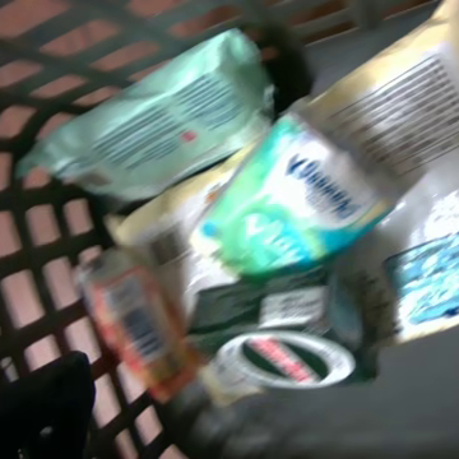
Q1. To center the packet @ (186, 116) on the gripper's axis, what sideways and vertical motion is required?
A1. left by 4.2 centimeters, then up by 3.8 centimeters

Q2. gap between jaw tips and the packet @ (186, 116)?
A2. 12.2 centimeters

